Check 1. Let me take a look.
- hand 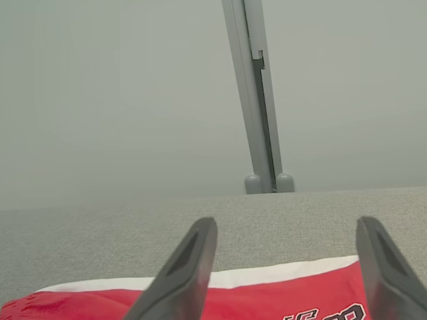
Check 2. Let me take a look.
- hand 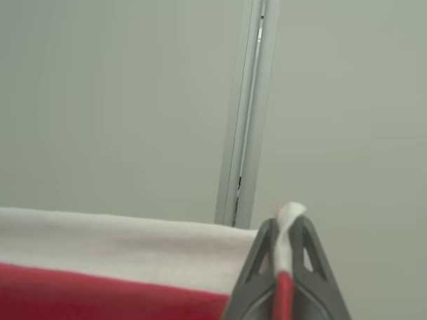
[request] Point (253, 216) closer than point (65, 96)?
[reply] Yes.
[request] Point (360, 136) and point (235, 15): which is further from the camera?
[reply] Point (235, 15).
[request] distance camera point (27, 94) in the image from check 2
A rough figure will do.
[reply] 84 cm.
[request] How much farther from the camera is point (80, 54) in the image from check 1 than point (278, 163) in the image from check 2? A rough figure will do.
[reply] 13 cm.
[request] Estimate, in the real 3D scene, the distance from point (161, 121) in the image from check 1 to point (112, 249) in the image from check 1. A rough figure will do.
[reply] 44 cm.
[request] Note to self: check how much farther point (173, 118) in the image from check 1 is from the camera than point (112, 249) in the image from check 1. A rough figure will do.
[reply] 40 cm.
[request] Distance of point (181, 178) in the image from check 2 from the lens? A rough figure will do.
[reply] 71 cm.
